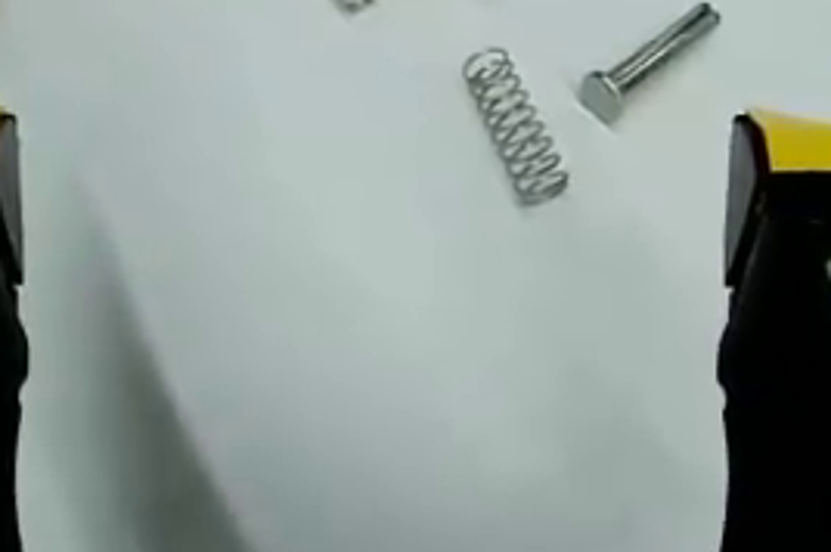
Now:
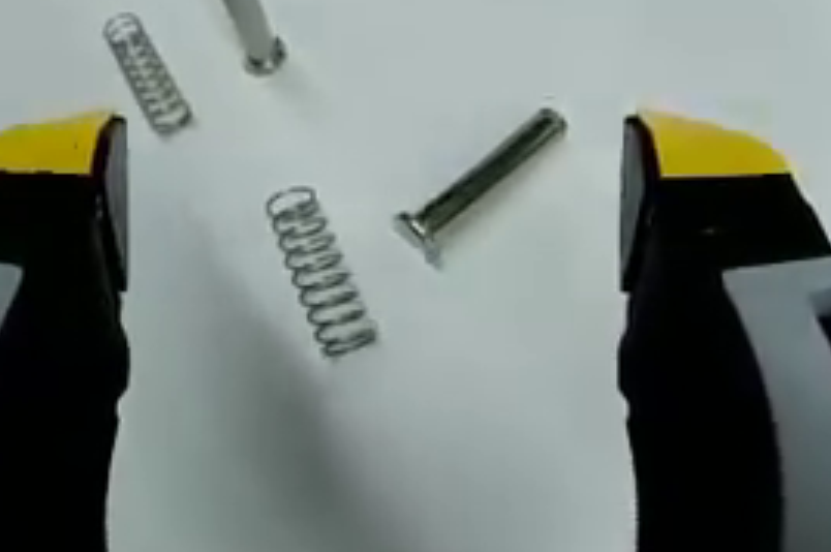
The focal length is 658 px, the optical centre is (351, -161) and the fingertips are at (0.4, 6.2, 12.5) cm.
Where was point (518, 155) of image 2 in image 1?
[686, 35]
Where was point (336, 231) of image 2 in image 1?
[527, 89]
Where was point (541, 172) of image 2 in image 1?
[701, 53]
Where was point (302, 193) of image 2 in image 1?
[497, 54]
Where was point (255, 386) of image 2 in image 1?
[450, 231]
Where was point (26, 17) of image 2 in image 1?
out of view
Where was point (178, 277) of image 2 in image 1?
[370, 132]
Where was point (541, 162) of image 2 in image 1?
[702, 46]
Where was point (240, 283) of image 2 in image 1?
[432, 139]
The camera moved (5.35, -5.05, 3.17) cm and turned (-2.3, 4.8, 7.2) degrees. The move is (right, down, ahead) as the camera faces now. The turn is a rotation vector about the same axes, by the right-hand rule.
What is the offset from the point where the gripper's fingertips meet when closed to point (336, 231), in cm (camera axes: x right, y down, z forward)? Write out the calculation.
Same point in image 1: (527, 89)
Lens distortion: too large to triangulate
Depth by eye ≈ 17.4 cm
Right of the camera ≈ -0.5 cm
Down from the camera ≈ 11.9 cm
From the fingertips = (right, down, depth) - fingertips = (-0.5, 11.9, 17.4) - (0.4, 6.2, 12.5) = (-0.9, 5.7, 4.9) cm
Would closing now pinch that exact spot? no
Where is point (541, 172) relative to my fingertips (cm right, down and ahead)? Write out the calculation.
Same point in image 1: (701, 53)
Lens distortion: too large to triangulate
Depth by eye ≈ 18.0 cm
Right of the camera ≈ 5.9 cm
Down from the camera ≈ 10.3 cm
From the fingertips = (right, down, depth) - fingertips = (5.9, 10.3, 18.0) - (0.4, 6.2, 12.5) = (5.5, 4.1, 5.5) cm
Would closing now pinch that exact spot? no
